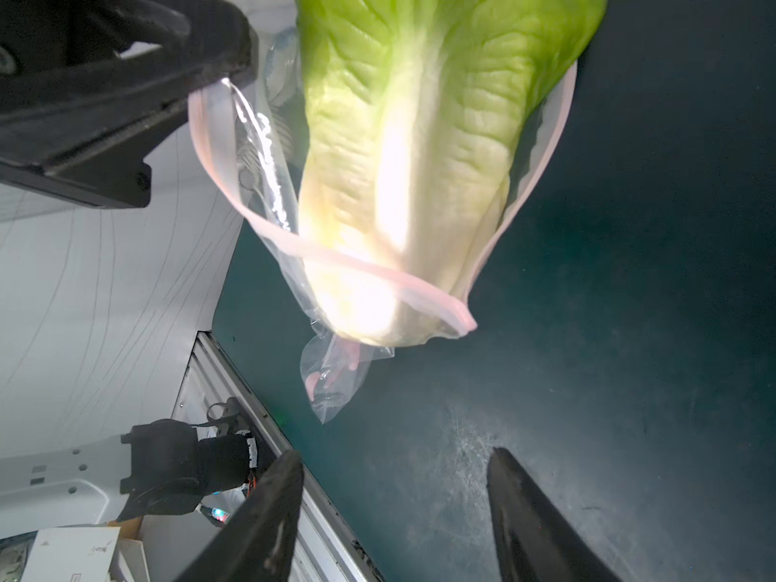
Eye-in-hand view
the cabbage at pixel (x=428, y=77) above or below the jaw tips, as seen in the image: Above.
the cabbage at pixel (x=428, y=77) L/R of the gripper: Right.
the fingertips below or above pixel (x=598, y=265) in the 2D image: Below.
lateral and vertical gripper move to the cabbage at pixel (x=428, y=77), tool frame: 0.012 m right, then 0.096 m up.
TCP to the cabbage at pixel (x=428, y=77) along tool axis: 0.056 m.
